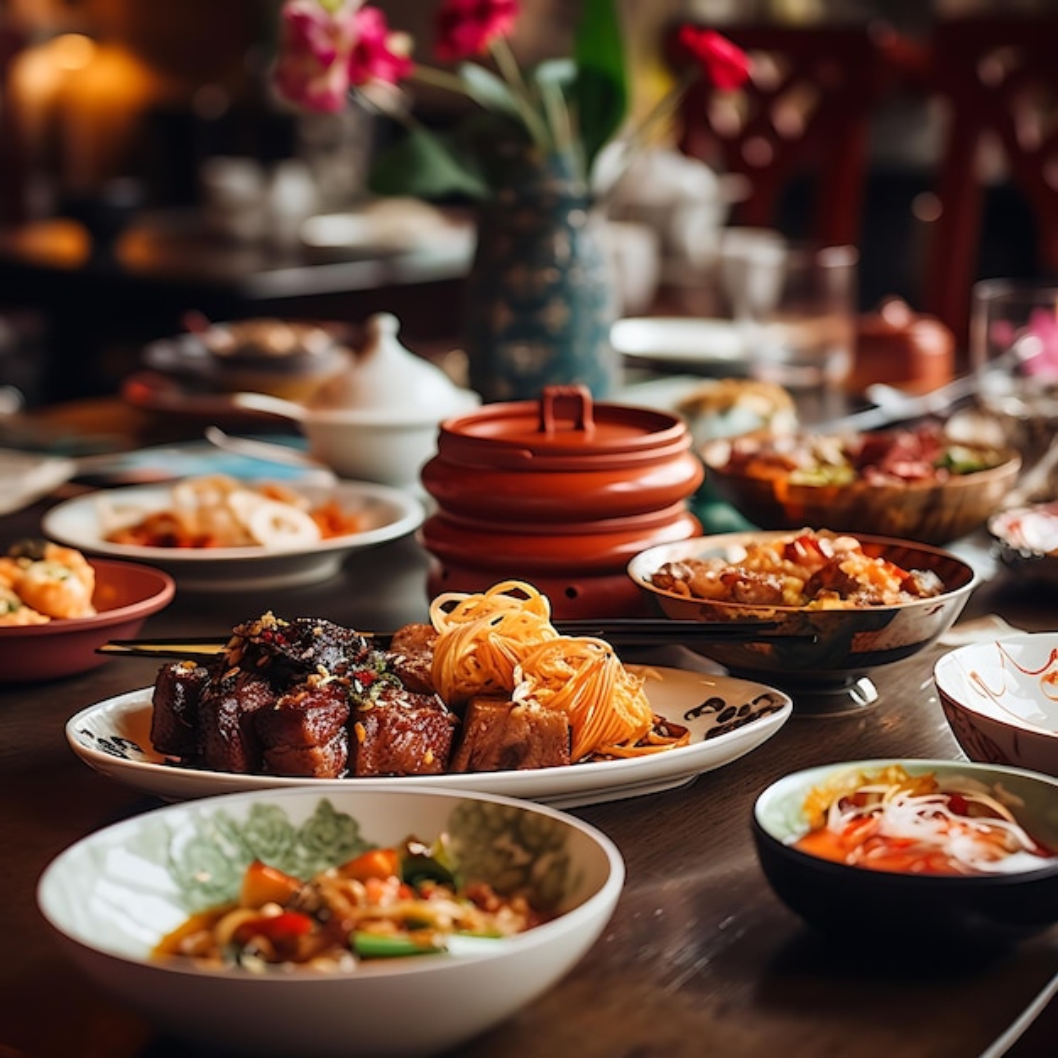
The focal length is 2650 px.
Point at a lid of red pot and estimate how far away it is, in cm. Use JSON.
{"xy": [560, 433], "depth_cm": 130.2}
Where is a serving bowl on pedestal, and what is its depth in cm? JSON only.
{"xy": [815, 632], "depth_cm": 114.5}
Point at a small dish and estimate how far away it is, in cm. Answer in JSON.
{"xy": [594, 783], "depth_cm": 103.5}
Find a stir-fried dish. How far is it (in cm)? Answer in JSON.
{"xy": [350, 913], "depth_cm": 90.1}
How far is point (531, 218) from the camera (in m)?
1.669
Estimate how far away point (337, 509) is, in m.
1.483
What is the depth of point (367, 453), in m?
1.579
